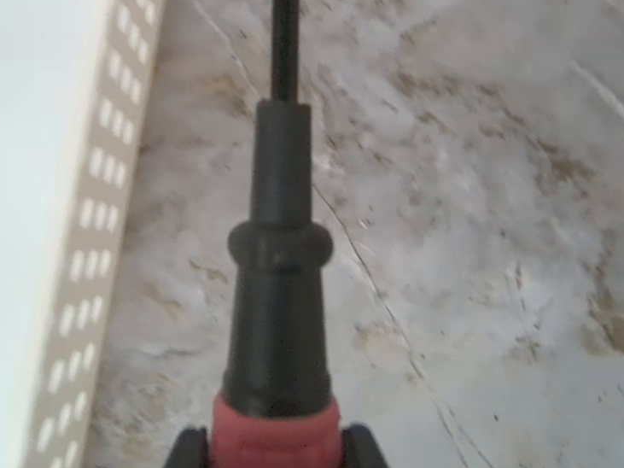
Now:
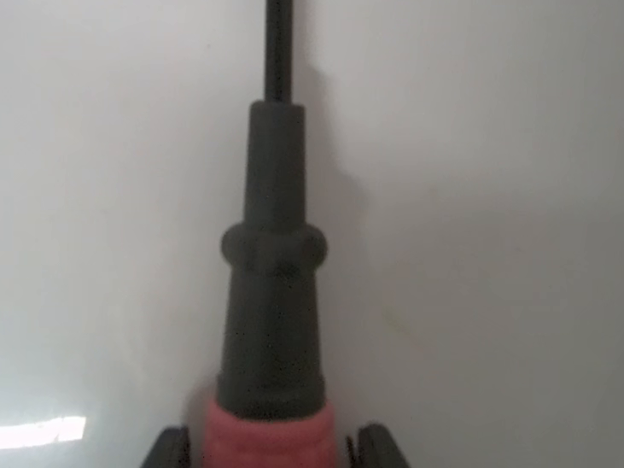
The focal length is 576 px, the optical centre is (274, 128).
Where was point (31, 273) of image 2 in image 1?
out of view
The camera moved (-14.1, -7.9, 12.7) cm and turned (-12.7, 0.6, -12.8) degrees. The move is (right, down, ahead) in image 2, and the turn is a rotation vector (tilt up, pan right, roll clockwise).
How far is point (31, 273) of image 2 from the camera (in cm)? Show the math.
Match in image 1: out of view, so can't triangulate
Depth by eye ~ 9.5 cm
